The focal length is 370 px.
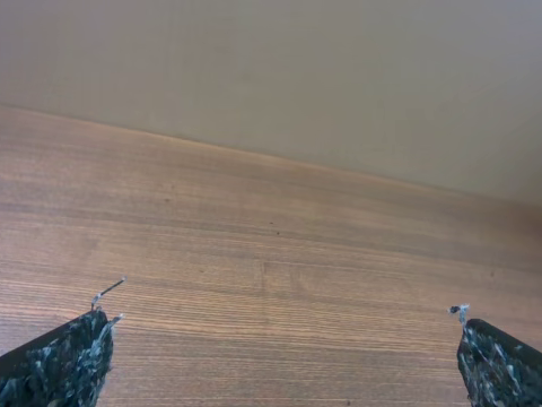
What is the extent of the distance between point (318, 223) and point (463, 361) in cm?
39.1

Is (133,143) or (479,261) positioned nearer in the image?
(479,261)

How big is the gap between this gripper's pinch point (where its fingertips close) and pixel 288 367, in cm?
21.5

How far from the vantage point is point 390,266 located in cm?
43.7

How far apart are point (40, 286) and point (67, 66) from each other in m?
0.373

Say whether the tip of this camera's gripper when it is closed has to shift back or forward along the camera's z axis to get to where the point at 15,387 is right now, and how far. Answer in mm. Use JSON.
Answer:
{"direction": "back", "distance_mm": 30}

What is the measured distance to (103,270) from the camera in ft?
1.089

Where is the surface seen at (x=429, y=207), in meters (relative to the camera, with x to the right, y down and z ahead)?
(0.269, 0.007, 0.606)

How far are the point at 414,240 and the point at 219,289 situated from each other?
0.972ft

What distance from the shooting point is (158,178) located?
487mm

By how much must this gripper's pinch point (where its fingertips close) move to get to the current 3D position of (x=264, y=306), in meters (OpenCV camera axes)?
(-0.010, 0.061, 0.243)

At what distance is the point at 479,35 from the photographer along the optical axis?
0.554m

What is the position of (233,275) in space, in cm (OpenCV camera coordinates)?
(-3.7, 7.1, 36.4)

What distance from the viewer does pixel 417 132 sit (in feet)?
2.083

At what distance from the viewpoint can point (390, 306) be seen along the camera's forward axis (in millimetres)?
373

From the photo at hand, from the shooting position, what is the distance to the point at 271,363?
0.946 ft

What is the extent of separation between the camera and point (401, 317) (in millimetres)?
364

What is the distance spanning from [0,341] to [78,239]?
11.8 centimetres

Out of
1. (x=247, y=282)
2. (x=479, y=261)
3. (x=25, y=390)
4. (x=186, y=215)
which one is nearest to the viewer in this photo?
(x=25, y=390)

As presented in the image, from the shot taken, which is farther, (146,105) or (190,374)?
(146,105)

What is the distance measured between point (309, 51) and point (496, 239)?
0.416m

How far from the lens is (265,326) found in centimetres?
31.9

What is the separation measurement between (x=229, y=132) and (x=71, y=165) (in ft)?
0.794

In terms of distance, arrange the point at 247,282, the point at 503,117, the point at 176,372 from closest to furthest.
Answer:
the point at 176,372 < the point at 247,282 < the point at 503,117

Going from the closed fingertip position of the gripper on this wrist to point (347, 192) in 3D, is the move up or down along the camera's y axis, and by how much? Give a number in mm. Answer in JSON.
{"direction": "up", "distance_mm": 51}

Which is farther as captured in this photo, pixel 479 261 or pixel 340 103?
pixel 340 103

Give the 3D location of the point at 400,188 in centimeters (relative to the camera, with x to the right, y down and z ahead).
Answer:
(23.2, -2.7, 64.7)
